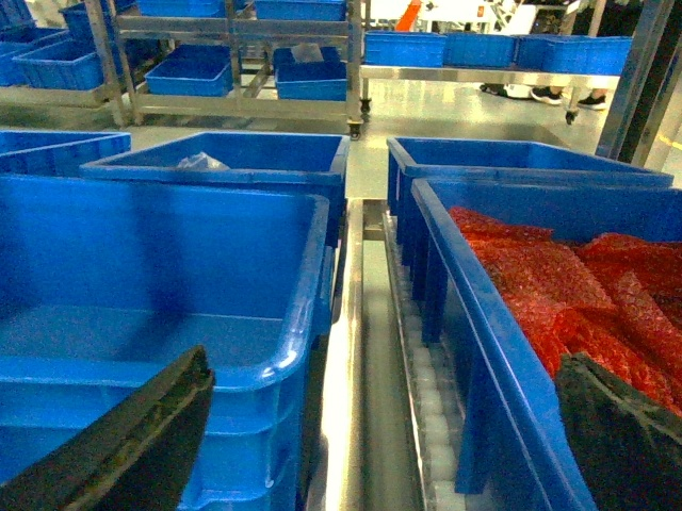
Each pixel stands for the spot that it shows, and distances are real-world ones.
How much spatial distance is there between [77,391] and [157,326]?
1.106ft

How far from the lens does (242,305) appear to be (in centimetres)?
52.0

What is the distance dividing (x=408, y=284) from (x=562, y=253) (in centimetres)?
23.3

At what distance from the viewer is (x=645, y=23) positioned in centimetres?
71.0

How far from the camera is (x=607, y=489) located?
82mm

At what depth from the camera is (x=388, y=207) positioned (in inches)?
40.24

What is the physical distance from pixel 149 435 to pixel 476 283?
0.824 feet

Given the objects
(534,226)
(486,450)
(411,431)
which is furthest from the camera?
(534,226)

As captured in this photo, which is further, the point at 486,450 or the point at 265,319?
the point at 265,319

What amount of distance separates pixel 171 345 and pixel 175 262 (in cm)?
9.7

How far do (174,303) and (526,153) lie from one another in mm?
898

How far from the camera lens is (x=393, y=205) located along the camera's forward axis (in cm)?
91.3

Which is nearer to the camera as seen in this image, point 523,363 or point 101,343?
point 523,363

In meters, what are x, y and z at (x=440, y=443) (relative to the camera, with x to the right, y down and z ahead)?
(0.083, 0.164, 0.387)

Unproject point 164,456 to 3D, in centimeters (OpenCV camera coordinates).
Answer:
(-3.3, 3.5, 7.6)

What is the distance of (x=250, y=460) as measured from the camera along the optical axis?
0.683 ft

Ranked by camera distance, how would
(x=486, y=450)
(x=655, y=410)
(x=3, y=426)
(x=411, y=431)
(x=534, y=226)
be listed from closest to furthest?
1. (x=655, y=410)
2. (x=3, y=426)
3. (x=486, y=450)
4. (x=411, y=431)
5. (x=534, y=226)

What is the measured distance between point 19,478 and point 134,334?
0.47 m

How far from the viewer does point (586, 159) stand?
0.81 metres

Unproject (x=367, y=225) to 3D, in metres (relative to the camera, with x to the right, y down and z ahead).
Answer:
(0.045, -0.098, 1.080)

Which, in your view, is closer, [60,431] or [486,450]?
[60,431]

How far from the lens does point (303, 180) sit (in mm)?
569

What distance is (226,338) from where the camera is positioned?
1.606ft
